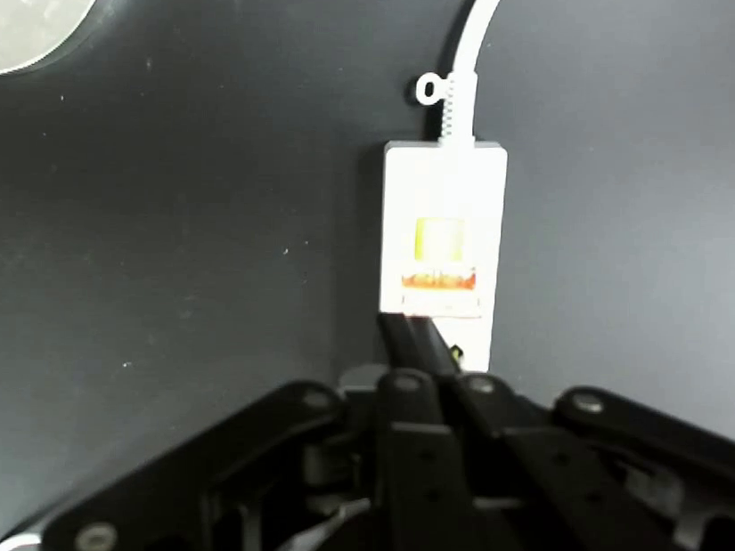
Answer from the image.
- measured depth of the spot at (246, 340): 342mm.
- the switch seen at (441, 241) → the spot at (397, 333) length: 137mm.
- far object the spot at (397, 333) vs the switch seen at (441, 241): The switch seen at (441, 241).
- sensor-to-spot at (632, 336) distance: 337mm.
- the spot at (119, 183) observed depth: 319mm.
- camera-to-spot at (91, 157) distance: 315mm.
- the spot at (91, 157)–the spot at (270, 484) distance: 259mm.
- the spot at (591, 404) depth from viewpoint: 125mm.
